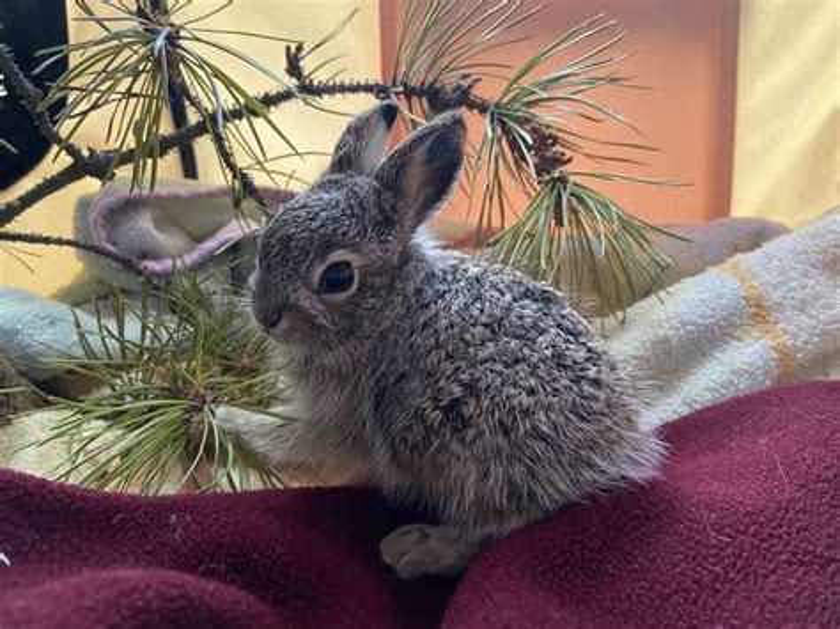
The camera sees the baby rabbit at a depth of 36.0 cm.
